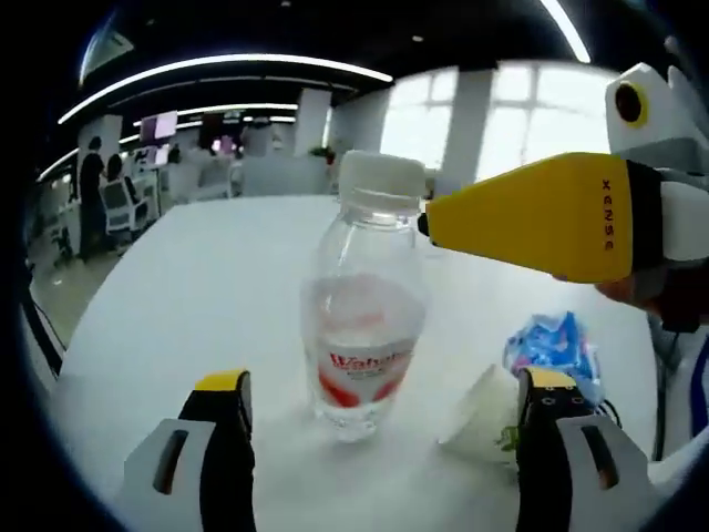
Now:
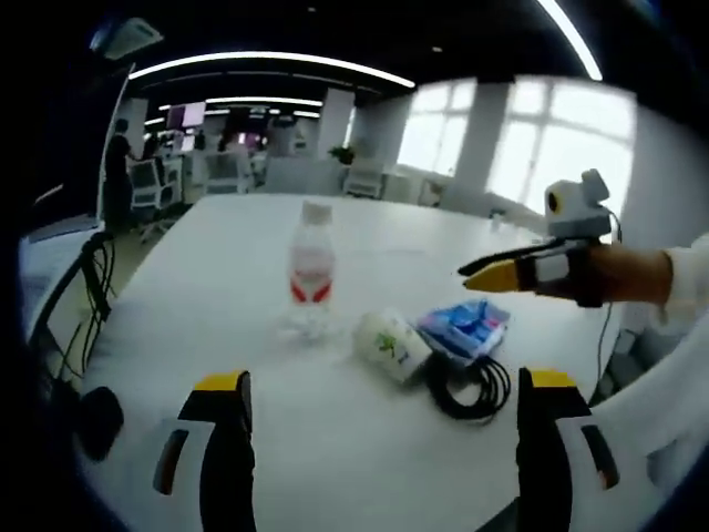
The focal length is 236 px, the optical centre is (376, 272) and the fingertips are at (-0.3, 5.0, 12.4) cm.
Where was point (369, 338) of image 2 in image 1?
[484, 437]
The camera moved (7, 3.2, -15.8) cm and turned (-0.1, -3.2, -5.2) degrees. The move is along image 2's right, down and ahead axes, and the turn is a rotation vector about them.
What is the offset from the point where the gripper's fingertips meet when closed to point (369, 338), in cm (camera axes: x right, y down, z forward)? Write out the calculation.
Same point in image 1: (484, 437)
Lens distortion: too large to triangulate
Estimated depth ≈ 26.1 cm
Right of the camera ≈ -0.8 cm
Down from the camera ≈ 7.5 cm
Offset = (right, down, depth) - fingertips = (-0.8, 7.5, 26.1) - (-0.3, 5.0, 12.4) = (-0.5, 2.5, 13.7) cm
Between the fingers? no
